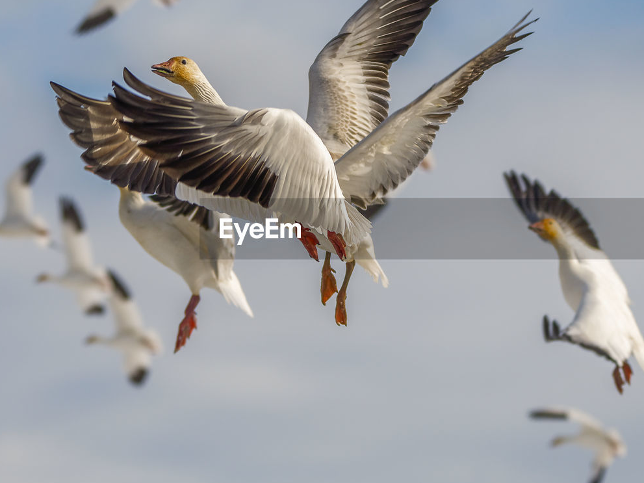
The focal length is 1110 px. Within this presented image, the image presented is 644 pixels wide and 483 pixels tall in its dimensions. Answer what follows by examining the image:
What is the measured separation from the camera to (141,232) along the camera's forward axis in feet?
48.6

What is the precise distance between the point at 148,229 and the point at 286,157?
18.7 feet

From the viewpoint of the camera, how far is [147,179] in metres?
11.3

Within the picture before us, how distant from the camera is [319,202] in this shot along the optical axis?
9786 millimetres

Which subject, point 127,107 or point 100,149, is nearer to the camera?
point 127,107

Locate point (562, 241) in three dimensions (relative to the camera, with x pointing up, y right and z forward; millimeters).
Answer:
(0, 3365, 15557)

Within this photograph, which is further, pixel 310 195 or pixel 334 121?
pixel 334 121

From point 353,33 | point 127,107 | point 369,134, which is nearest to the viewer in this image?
point 127,107

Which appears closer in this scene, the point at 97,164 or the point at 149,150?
the point at 149,150

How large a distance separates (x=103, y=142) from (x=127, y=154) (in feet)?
0.88

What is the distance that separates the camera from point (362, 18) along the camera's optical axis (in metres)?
13.0

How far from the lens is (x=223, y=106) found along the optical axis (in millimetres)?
9465

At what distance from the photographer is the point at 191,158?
898cm

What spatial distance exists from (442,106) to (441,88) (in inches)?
19.5

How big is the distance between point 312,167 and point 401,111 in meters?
1.21

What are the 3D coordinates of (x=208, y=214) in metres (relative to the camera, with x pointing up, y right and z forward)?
(0.34, -1.45, 14.27)

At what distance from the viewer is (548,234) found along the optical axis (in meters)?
15.6

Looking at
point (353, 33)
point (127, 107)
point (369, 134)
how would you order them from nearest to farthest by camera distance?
point (127, 107) < point (369, 134) < point (353, 33)

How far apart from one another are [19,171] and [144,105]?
7.73m

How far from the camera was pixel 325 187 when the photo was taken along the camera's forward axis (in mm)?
9808

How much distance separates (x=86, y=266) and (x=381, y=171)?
5.44 metres

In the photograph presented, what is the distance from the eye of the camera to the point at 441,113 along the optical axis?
1105 cm

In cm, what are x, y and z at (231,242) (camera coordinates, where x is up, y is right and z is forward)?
(-1, -119, 1458)
